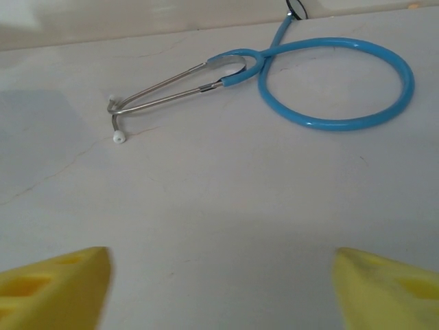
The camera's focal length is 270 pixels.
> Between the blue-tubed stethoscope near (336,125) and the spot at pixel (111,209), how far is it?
19.5 cm
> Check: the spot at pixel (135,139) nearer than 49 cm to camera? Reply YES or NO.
YES
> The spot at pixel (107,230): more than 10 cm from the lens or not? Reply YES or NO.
YES
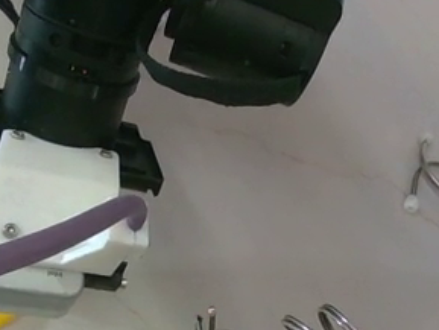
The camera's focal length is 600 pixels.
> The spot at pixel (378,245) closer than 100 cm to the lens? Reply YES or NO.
YES
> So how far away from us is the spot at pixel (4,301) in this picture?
21.9 cm
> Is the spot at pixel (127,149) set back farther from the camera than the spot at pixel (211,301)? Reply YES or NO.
NO
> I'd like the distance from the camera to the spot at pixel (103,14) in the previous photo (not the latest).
47.7 cm
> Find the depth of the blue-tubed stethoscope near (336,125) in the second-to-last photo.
21.7 cm
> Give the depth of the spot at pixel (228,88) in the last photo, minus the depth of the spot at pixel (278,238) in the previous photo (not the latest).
6.6 cm
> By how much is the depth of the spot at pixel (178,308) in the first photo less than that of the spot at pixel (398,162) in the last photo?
33.9 cm
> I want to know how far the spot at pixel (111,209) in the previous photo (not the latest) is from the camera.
21.8 cm
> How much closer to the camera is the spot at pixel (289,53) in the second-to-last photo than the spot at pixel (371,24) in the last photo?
27.3 cm
